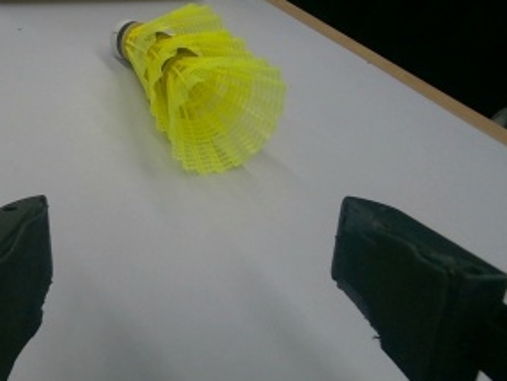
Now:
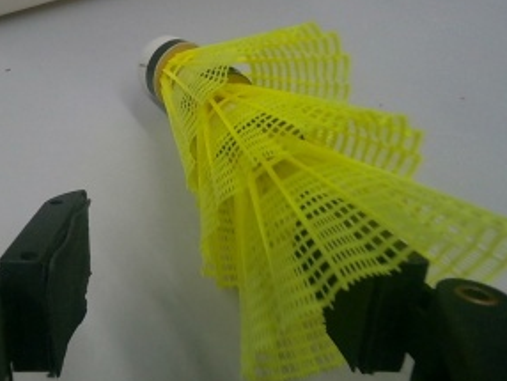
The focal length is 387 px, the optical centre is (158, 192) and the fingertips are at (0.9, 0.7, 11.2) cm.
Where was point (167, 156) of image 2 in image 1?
[129, 95]
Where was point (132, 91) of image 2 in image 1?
[106, 50]
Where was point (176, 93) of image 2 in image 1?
[134, 52]
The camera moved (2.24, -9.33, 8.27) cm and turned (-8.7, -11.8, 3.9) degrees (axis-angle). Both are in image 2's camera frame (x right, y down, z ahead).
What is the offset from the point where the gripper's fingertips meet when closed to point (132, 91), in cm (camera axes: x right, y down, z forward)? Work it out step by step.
Match in image 1: (106, 50)
Lens distortion: small
Without the rotation = (106, 50) rotated by (8.7, 11.8, -3.9) degrees = (173, -18)
Shift in y = -18 − 91 = -109 px
Pixels from centre = -18 − 192 = -210 px
Depth = (focal length × move down − pixels from centre × move ahead) ÷ shift = (387 × (-9.33) − (-210) × 8.27) ÷ (-109) = (-3610.71 − (-1736.7)) ÷ (-109) = -1874.01 ÷ (-109) = 17.2 cm
Right of the camera = (x − centre x) × depth ÷ focal length = (132 − 158) × 17.2 ÷ 387 = -1.2 cm
Down from the camera = (y − centre y) × depth ÷ focal length = (91 − 192) × 17.2 ÷ 387 = -4.5 cm
Offset = (right, down, depth) − fingertips = (-1.2, -4.5, 17.2) − (0.9, 0.7, 11.2) = (-2.1, -5.2, 6.0) cm
Would the fingertips close on that exact spot? no
